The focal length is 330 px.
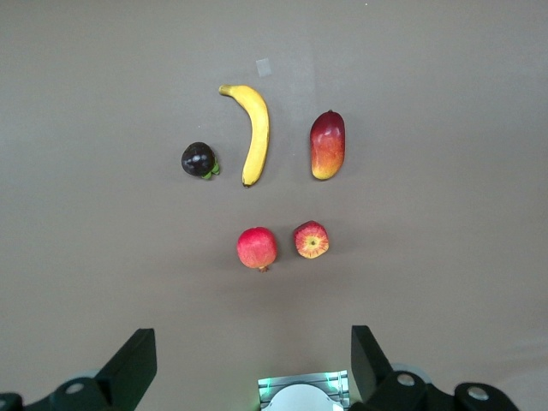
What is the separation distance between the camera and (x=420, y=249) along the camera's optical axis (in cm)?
67.0

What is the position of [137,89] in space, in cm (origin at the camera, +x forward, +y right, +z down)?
(62.0, -26.2, -22.5)

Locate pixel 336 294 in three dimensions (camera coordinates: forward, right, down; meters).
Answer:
(0.689, 0.123, 0.176)

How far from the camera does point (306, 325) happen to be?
27.63 inches

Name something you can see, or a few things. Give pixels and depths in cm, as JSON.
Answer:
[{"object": "banana", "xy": [254, 130], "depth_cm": 59.9}]

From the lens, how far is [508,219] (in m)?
0.657

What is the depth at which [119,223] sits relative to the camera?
2.184 feet

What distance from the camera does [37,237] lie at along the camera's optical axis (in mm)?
672

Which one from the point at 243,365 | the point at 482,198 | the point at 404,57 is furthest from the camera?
the point at 243,365

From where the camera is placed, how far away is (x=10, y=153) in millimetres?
642

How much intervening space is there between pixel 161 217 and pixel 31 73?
358 millimetres

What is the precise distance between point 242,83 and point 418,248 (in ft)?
1.553

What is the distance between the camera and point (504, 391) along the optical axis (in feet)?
2.380

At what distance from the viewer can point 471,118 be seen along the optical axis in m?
0.624

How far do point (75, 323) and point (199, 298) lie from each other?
277 millimetres

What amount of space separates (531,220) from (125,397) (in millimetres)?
780

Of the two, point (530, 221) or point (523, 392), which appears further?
point (523, 392)

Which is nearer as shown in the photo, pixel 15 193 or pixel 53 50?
pixel 53 50
